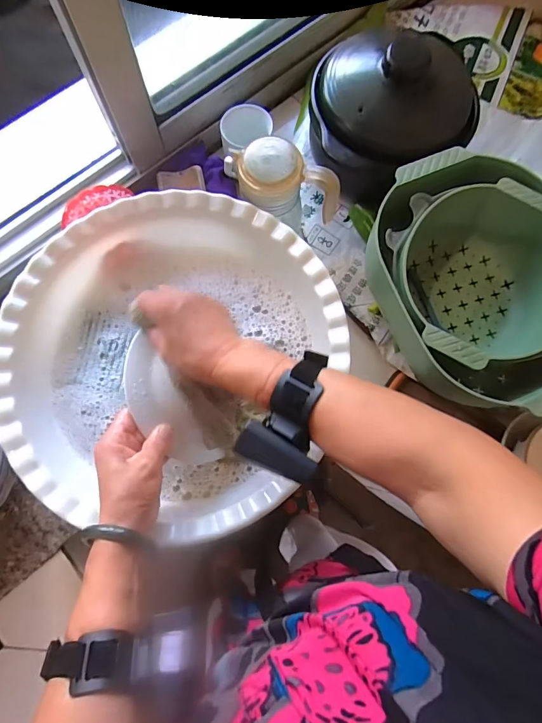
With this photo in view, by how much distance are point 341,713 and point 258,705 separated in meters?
0.044

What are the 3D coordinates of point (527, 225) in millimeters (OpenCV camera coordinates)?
(323, -172, 503)

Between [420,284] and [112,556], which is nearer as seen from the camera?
[112,556]

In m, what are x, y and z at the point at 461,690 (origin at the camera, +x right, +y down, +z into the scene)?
(0.070, 0.121, 0.147)

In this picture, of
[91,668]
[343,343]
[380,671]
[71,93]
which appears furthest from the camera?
[71,93]

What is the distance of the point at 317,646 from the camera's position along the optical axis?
0.199 meters

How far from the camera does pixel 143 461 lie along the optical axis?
0.361 m

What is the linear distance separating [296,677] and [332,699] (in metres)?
0.024

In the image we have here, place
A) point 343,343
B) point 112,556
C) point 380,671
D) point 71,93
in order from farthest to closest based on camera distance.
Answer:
point 71,93, point 343,343, point 112,556, point 380,671

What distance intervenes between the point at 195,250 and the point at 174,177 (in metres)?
0.152

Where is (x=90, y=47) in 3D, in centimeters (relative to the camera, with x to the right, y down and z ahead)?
(-19.1, -33.2, 42.2)

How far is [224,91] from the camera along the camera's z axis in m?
0.601

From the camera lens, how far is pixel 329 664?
18.6cm

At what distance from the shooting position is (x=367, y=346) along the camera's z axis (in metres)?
0.545

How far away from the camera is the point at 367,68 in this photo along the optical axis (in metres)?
0.502

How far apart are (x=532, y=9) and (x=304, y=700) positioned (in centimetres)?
110.3

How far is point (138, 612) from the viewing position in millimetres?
324

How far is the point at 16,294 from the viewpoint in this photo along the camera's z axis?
0.437 metres

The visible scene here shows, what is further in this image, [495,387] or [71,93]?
[71,93]

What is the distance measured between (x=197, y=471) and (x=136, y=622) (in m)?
0.169

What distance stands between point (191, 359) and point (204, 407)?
7.8cm

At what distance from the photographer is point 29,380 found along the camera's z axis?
44.6cm

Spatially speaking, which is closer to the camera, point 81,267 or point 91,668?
point 91,668
